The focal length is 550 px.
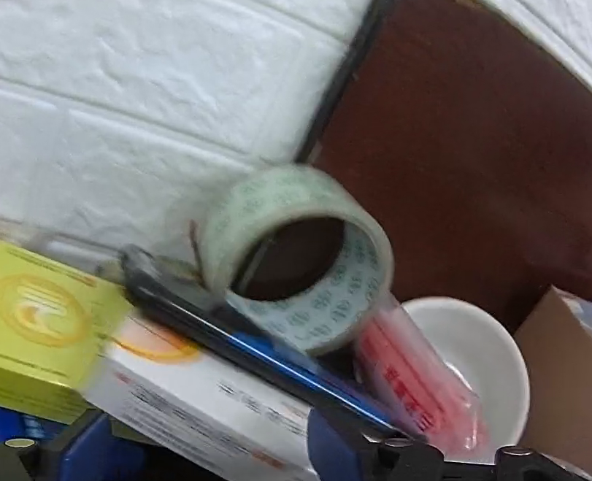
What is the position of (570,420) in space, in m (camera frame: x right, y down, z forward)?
(0.184, 0.111, 0.312)

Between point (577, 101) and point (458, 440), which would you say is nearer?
point (458, 440)

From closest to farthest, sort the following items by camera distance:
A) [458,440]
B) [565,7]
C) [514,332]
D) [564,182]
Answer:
[458,440] → [565,7] → [564,182] → [514,332]

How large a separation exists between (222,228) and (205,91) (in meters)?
0.068

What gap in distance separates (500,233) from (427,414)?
0.148m

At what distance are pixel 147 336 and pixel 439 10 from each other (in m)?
0.214

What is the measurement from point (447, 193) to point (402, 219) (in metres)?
0.031

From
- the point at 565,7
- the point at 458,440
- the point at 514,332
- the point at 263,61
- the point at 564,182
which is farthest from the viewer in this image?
the point at 514,332

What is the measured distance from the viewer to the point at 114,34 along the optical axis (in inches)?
9.11

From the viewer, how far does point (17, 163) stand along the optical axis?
24.8cm

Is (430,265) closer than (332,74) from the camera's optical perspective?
No

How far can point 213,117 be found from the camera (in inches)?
10.55

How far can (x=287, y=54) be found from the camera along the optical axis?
0.859ft

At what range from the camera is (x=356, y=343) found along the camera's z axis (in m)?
0.286

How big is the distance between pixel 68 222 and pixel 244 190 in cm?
9.7

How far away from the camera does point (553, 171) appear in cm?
32.6

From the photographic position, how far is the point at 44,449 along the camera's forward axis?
3.76 inches

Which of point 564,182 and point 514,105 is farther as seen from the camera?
point 564,182

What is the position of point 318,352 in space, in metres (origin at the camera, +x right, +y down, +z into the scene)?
(0.012, 0.058, 0.281)

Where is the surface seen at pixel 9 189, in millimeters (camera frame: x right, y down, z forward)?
(-146, -29, 253)

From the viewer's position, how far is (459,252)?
0.338 meters

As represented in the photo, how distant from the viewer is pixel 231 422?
141 mm

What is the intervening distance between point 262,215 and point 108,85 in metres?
0.098
